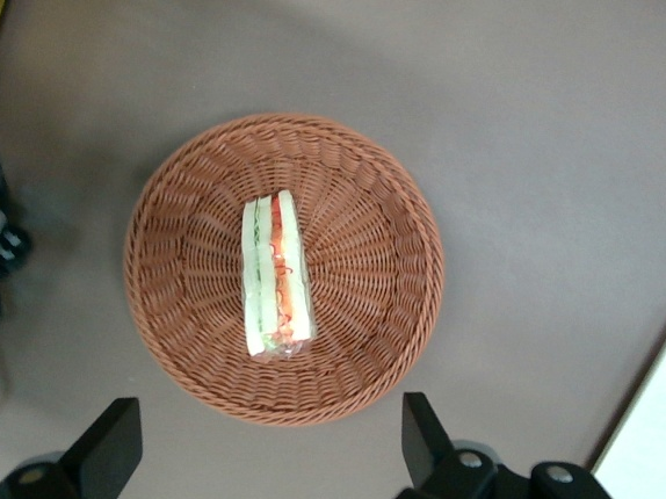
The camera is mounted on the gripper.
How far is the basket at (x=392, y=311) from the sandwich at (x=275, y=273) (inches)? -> approx. 5.5 in
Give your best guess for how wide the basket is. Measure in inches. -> approx. 11.5 in
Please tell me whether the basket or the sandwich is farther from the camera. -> the basket
